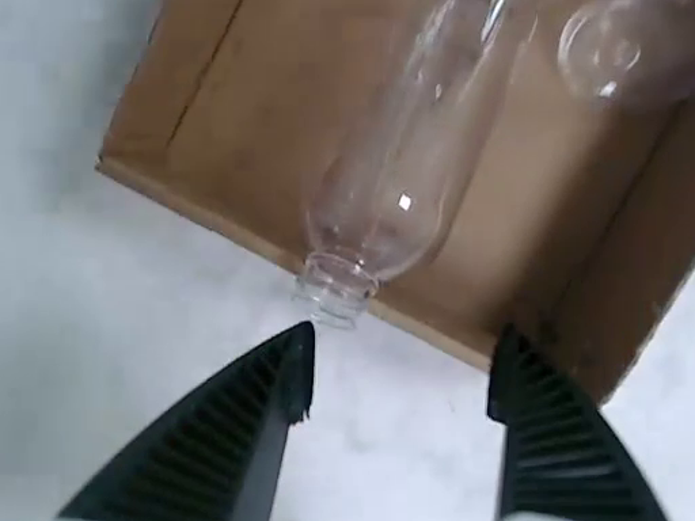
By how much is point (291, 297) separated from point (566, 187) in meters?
0.113

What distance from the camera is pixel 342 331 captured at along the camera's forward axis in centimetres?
23.4

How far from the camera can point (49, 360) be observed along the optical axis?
0.234 m

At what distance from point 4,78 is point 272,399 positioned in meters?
0.180

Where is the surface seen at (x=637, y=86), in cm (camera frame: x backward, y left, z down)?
(-22.3, -10.5, -6.3)

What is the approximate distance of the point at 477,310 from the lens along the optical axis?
234mm

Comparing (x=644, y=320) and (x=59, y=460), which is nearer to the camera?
(x=644, y=320)

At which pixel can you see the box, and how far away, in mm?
(247, 78), 230 mm

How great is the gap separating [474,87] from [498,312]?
0.084 meters

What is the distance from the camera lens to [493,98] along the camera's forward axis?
22.6 cm

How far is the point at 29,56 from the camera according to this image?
22.5cm

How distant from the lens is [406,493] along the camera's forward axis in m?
0.237

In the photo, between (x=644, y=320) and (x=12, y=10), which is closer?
(x=644, y=320)

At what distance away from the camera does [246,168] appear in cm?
23.2

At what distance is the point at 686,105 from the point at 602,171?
3.8 cm

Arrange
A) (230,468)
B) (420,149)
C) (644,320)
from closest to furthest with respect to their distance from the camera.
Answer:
(230,468) < (644,320) < (420,149)

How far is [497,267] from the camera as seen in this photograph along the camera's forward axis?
9.20 inches

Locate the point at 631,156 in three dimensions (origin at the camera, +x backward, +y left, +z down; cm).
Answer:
(-23.1, -10.7, -3.9)
